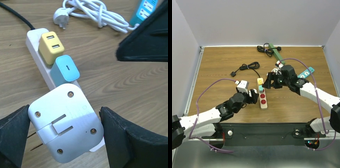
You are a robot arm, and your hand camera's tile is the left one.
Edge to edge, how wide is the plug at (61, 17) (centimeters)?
3.4 cm.
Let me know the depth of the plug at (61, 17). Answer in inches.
12.7 in.
